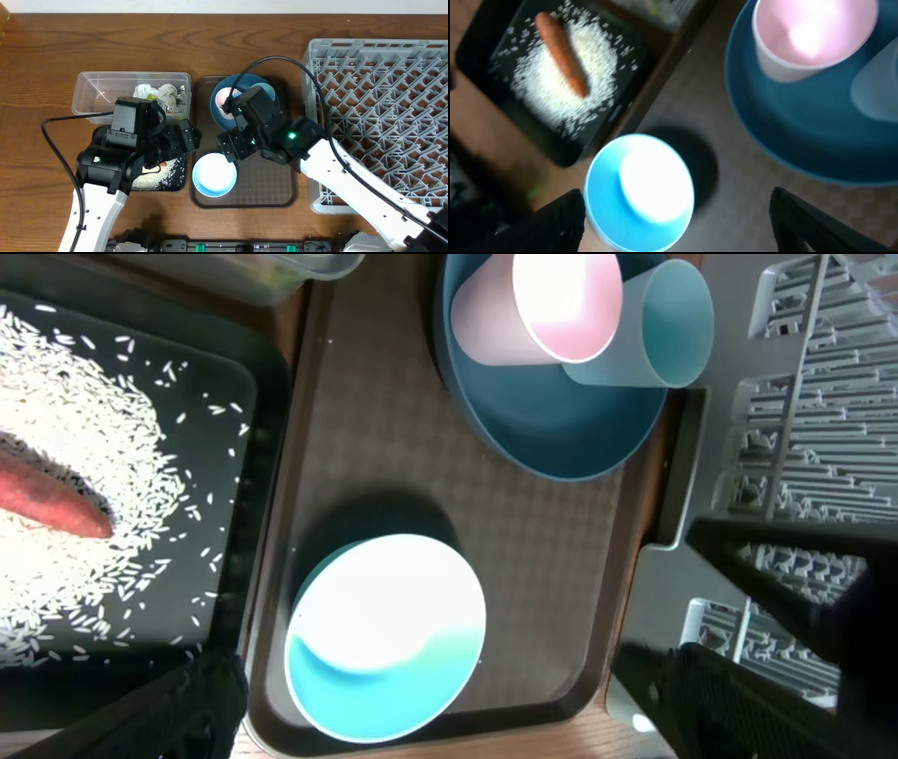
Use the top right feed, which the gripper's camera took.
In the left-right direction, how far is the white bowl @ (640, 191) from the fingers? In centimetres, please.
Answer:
That's 3.8 centimeters to the left.
